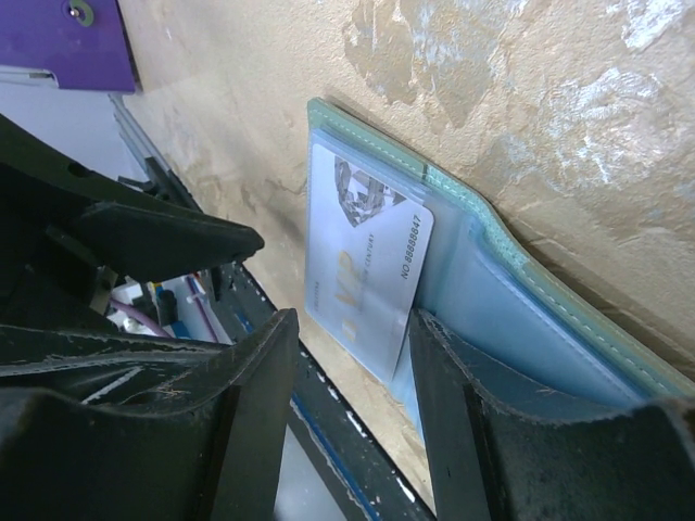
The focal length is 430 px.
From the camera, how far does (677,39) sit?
68mm

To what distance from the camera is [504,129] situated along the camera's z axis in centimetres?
10.0

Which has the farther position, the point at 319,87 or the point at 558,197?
the point at 319,87

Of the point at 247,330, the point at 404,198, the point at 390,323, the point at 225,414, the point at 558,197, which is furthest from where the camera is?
the point at 247,330

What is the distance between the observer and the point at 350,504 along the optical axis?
0.914 feet

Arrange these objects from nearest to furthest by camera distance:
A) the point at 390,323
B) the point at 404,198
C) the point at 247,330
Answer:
1. the point at 404,198
2. the point at 390,323
3. the point at 247,330

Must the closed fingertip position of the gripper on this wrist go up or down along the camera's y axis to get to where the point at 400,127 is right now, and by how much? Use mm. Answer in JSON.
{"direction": "up", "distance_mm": 60}

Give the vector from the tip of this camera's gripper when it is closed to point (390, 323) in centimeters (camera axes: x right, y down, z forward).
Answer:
(1.4, 0.3, 0.6)

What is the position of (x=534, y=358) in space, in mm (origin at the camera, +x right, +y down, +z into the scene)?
(44, 22, 104)

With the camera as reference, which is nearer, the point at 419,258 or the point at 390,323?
the point at 419,258

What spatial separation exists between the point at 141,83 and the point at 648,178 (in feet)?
1.518

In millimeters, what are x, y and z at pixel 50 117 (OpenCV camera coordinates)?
(-412, -202, 569)

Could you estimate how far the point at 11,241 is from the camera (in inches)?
6.62

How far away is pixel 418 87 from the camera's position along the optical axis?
0.386ft

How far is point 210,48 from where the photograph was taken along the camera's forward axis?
0.236 m

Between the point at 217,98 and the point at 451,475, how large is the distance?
0.241 metres

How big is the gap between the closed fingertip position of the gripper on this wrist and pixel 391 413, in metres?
0.074

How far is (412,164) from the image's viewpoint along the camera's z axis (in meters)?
0.126

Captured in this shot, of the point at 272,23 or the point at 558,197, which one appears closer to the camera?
the point at 558,197

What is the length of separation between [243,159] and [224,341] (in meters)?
0.276

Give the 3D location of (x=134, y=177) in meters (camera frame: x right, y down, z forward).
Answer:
(-0.341, -0.138, 0.650)

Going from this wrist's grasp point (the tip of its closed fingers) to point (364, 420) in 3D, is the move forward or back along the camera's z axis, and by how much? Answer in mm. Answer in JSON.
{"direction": "forward", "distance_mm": 82}

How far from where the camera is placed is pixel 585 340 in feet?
0.305

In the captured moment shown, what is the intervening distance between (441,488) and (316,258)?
10.0 cm

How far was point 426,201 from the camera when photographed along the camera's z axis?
121mm

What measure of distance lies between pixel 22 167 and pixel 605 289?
19.9 centimetres

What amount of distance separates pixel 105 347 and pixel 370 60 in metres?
0.127
